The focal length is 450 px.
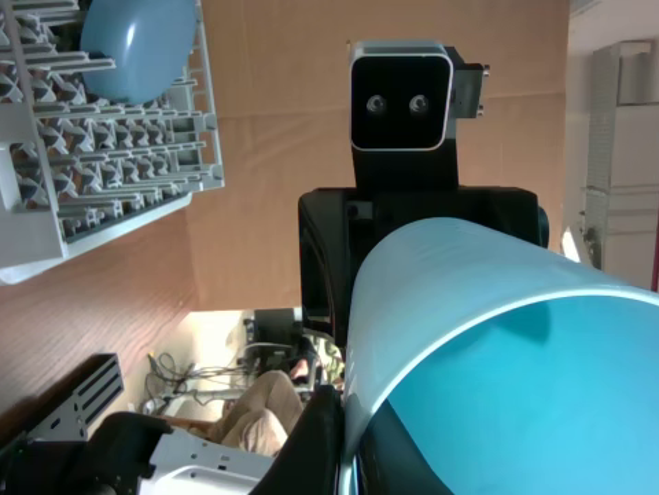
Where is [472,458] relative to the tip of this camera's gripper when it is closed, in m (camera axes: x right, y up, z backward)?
(0.038, -0.027, -0.031)

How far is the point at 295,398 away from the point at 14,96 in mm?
1956

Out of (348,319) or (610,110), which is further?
(610,110)

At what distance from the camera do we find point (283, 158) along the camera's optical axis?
0.905 meters

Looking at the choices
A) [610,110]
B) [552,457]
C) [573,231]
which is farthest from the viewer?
[573,231]

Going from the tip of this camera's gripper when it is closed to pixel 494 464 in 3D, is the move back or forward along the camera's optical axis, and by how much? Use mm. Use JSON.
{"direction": "forward", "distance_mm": 28}

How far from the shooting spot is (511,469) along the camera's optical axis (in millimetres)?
120

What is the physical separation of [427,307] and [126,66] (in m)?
0.595

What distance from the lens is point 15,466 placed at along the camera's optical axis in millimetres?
437

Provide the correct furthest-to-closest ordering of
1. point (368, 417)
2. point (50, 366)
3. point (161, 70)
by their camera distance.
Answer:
point (161, 70), point (50, 366), point (368, 417)

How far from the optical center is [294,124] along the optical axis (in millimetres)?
886

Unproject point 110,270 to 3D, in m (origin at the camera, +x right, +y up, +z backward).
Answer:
(-0.324, -0.034, -0.675)

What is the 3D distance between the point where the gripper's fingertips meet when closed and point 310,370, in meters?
3.183

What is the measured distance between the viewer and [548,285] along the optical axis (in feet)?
0.237

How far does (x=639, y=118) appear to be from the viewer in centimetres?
286.0

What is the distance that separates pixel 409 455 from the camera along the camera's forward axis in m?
0.062

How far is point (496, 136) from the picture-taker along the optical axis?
0.851 meters

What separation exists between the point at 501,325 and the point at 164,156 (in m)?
0.784

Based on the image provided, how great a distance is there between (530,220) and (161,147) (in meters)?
0.728

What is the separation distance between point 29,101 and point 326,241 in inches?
14.08

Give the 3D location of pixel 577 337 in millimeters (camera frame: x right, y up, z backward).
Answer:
(68, -25, -119)

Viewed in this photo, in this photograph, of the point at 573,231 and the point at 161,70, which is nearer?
the point at 161,70

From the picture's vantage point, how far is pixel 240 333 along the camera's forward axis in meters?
3.694

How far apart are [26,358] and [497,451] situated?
0.548 metres

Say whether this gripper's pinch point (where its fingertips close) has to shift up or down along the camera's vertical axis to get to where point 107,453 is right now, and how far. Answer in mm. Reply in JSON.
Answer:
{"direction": "down", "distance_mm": 158}

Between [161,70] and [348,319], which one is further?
[161,70]

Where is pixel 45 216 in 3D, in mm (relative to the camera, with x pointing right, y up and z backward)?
(-258, 28, -415)
